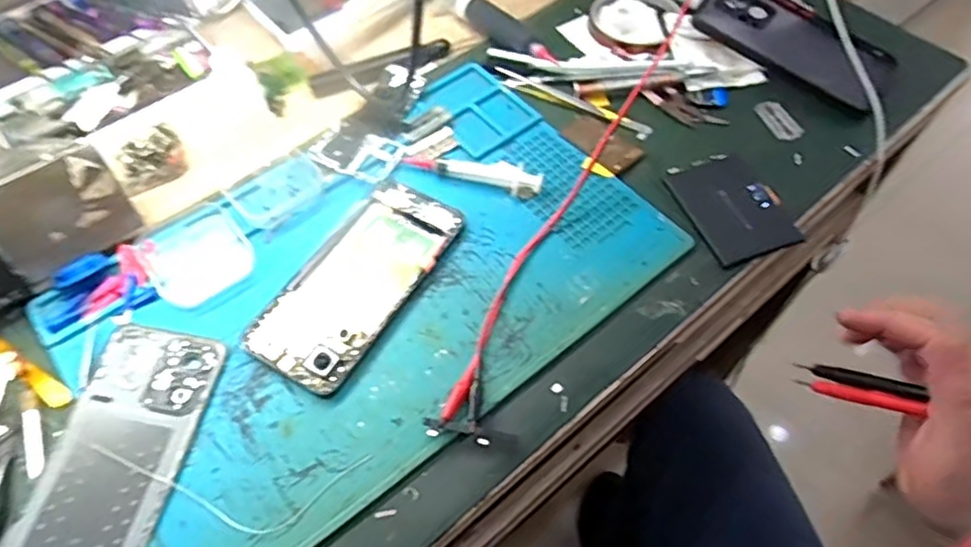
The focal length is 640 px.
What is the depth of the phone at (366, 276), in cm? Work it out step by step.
Edges: (424, 194), (281, 374)
True size across the view: about 15.5 cm
Apparent size = sqrt((424 - 281)^2 + (374 - 194)^2) = 230 px
Depth = focal length * true size / apparent size = 640 * 15.5 / 230 = 43.1 cm
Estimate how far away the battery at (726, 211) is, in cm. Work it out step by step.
Edges: (663, 177), (804, 238)
True size across the view: about 11.1 cm
Apparent size = sqrt((804 - 663)^2 + (238 - 177)^2) = 154 px
Depth = focal length * true size / apparent size = 640 * 11.1 / 154 = 46.1 cm
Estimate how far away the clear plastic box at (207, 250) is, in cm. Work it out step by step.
Edges: (151, 284), (243, 231)
True size across the view: about 7.3 cm
Apparent size = sqrt((243 - 151)^2 + (284 - 231)^2) = 106 px
Depth = focal length * true size / apparent size = 640 * 7.3 / 106 = 44.1 cm
